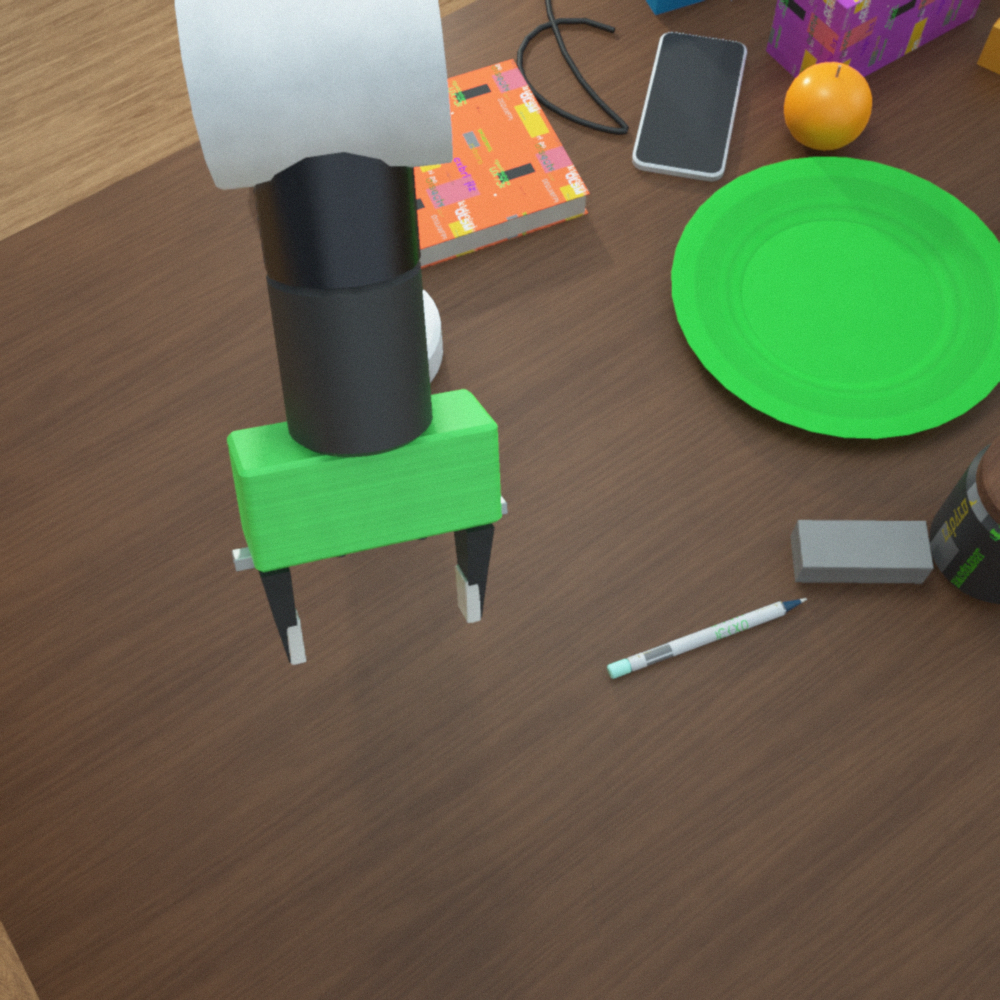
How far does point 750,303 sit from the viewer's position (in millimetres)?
872

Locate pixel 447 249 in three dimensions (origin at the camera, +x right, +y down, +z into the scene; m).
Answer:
(-0.039, -0.186, 0.891)

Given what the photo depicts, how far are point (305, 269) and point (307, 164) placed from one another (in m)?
0.037

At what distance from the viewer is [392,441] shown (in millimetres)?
455

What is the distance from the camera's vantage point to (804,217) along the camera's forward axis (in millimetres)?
906

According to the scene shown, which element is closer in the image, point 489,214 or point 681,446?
point 681,446

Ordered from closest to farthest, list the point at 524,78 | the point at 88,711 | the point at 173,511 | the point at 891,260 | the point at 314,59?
the point at 314,59, the point at 88,711, the point at 173,511, the point at 891,260, the point at 524,78

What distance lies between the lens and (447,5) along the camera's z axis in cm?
201.8

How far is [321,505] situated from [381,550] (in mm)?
326

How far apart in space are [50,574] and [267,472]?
39.7 centimetres

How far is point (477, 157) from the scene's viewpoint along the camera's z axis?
91.5cm

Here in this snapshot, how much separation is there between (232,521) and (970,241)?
56.8cm

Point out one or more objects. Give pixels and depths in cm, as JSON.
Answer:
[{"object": "block", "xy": [861, 551], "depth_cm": 75.9}, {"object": "pen", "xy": [701, 638], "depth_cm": 75.1}]

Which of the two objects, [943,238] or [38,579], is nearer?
[38,579]

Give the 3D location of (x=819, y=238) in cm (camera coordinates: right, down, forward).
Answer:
(23.9, -19.5, 89.8)

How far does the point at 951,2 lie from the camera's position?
0.966m

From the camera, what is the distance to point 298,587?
30.71 inches

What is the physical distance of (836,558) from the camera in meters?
0.757
